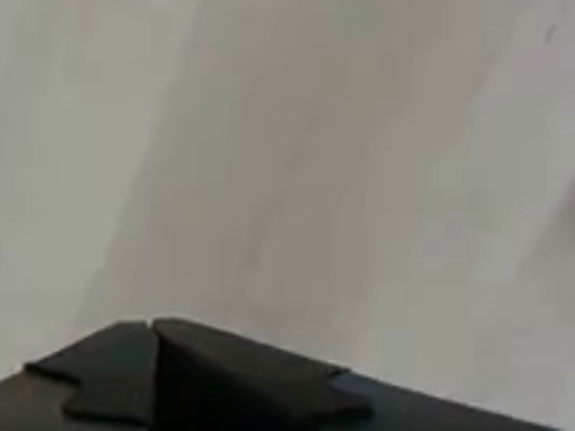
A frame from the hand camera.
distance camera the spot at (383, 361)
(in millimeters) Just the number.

338

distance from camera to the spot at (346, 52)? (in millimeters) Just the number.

289

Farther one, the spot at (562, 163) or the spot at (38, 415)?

spot at (562, 163)

